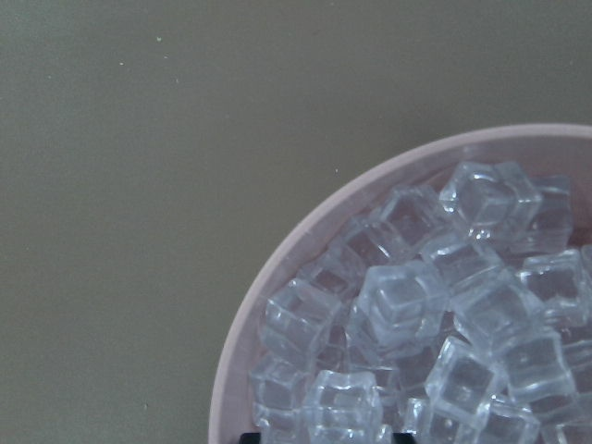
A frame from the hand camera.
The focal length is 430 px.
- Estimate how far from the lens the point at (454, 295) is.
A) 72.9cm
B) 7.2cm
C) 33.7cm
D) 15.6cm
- D)
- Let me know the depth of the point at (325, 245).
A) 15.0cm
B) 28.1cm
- A)
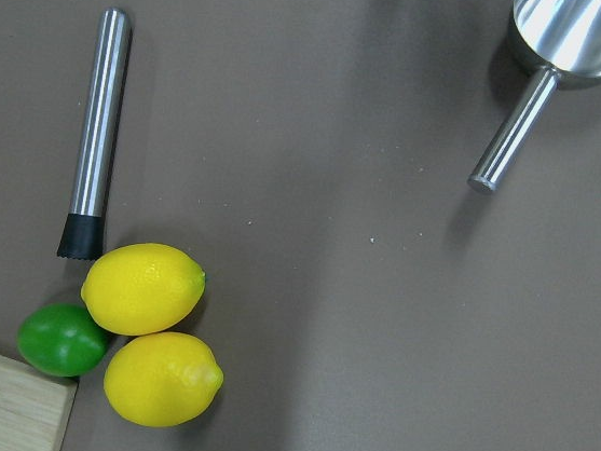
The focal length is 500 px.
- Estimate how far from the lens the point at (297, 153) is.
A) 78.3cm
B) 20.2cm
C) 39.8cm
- C)
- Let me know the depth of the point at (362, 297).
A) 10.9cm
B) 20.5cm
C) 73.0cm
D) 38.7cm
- D)
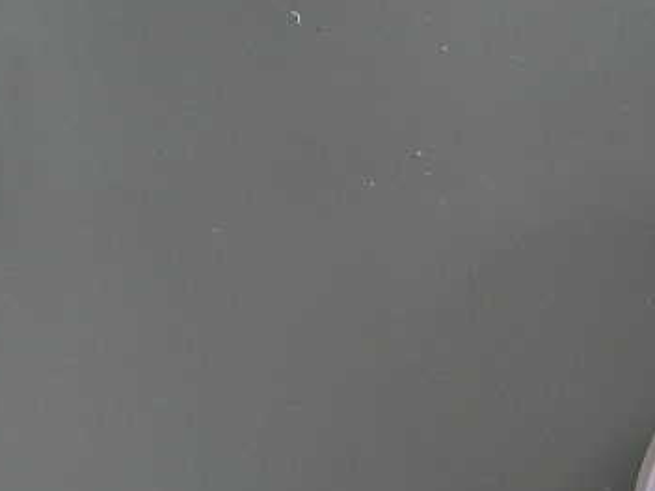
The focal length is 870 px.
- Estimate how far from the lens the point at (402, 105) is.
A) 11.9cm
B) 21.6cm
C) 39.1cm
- C)
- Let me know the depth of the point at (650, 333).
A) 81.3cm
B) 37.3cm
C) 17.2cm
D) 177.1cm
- B)
